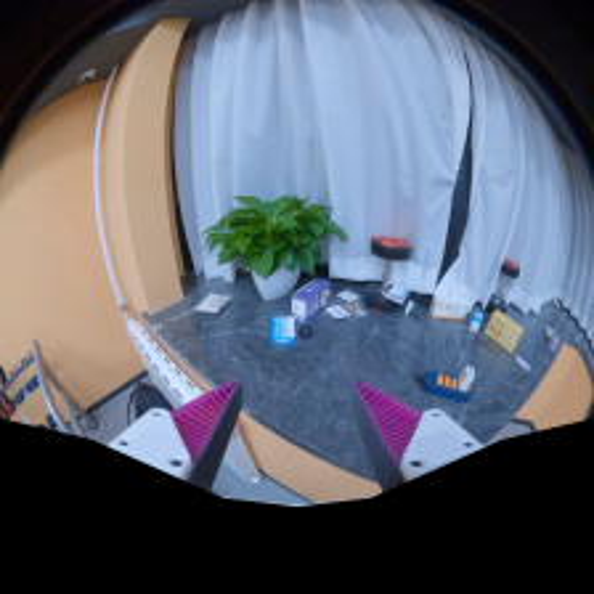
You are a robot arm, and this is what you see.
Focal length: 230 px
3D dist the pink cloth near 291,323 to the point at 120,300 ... no pink cloth visible
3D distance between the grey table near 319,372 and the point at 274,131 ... 87.9 cm
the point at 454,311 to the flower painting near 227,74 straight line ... not in view
